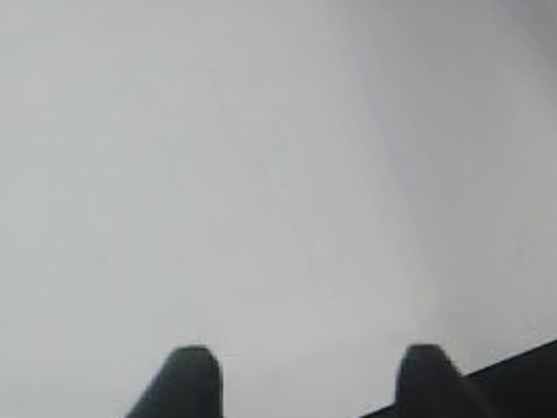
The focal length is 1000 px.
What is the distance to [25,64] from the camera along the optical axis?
0.35m

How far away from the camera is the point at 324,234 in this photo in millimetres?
371

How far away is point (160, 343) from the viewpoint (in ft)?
1.19

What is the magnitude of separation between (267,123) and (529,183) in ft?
0.34

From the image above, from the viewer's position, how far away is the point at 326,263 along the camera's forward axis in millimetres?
371

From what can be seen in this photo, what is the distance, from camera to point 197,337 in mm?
363

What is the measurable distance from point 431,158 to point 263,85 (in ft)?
0.23

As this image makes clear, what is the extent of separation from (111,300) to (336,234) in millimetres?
85

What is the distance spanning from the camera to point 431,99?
0.38m

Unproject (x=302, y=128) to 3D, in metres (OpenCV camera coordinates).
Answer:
(0.009, -0.030, 0.369)

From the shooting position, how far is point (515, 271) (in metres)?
0.38

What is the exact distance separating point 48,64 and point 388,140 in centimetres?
12.7

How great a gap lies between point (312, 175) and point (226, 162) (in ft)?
0.11

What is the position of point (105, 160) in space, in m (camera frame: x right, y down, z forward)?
(-0.062, -0.017, 0.358)

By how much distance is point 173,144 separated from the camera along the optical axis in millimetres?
362

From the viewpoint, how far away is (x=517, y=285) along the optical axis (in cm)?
38.3

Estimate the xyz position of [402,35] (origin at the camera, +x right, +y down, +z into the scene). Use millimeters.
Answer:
(47, -66, 376)
